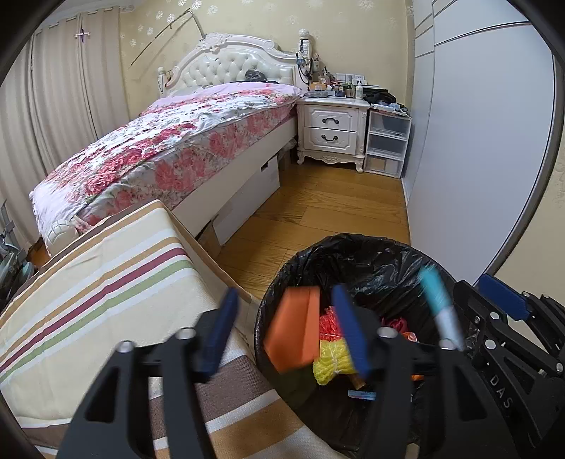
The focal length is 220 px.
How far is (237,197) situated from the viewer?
1.085 metres

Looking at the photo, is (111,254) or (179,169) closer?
(111,254)

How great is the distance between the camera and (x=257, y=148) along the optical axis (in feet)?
3.571

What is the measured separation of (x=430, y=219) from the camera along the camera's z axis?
0.782m

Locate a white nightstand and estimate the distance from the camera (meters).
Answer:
(332,131), 1.443 meters

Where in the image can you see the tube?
(441, 311)

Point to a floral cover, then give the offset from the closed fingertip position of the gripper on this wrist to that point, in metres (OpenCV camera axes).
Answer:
(177,141), offset (-0.361, -0.353, 0.473)

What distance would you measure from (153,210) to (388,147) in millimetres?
1654

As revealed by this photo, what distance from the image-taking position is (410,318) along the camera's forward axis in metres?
0.258

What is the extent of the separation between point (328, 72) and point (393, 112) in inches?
27.71

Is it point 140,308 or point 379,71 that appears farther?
point 379,71

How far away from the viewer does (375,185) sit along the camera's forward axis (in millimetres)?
1461

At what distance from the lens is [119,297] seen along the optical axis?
6.10 inches

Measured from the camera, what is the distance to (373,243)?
0.294 meters

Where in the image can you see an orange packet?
[293,328]

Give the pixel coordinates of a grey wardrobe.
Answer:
[477,141]

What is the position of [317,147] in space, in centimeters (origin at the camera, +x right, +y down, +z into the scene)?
(24.8, -70.0, 156.5)

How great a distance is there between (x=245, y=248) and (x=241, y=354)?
3.208 feet

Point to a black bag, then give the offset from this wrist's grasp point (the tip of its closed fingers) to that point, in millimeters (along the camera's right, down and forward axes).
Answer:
(371, 254), offset (125, -10, 168)

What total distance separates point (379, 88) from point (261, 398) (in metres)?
1.992

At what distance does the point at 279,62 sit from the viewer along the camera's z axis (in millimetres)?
1466

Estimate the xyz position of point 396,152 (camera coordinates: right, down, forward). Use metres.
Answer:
(0.853, -0.655, 1.419)
